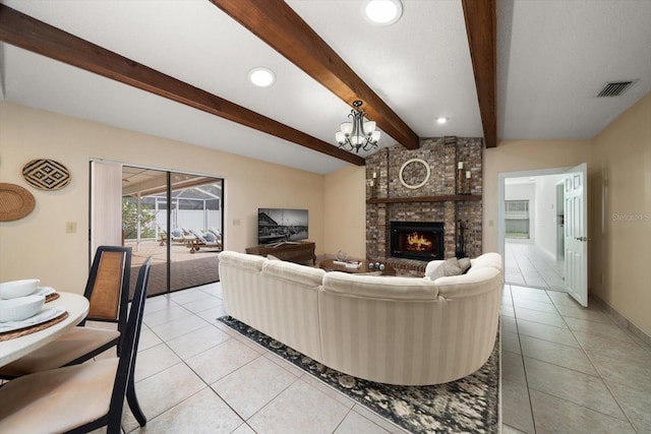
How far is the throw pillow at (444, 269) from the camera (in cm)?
231.3
